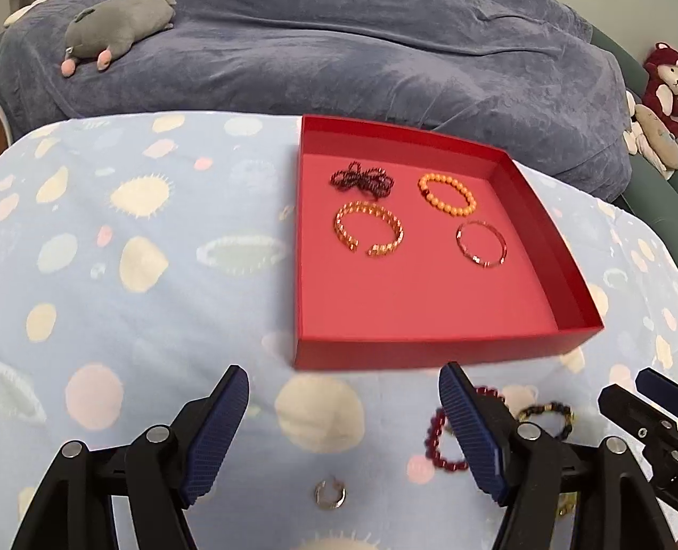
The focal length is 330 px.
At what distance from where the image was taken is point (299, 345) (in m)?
0.164

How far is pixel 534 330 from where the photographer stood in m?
0.245

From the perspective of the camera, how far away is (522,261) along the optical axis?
0.294 metres

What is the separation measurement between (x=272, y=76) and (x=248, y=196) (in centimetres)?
55.9

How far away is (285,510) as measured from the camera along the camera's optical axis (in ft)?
0.473

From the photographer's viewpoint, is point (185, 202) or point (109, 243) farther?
point (185, 202)

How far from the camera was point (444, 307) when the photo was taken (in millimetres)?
245

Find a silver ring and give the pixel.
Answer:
[331,496]

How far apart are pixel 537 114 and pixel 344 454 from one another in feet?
3.409

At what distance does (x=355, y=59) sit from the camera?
0.706 metres

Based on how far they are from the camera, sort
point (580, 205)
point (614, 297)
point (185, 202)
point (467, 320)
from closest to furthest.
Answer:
point (467, 320) → point (185, 202) → point (614, 297) → point (580, 205)

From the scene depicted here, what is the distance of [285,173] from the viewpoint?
1.012ft

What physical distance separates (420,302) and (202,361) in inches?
6.34

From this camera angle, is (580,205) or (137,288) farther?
(580,205)

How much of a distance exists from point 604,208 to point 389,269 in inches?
18.88

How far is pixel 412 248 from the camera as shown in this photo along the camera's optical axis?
0.276 m

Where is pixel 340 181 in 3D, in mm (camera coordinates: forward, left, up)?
(303, -1, 89)

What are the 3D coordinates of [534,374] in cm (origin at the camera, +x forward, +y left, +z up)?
(22.0, -15.6, -7.9)
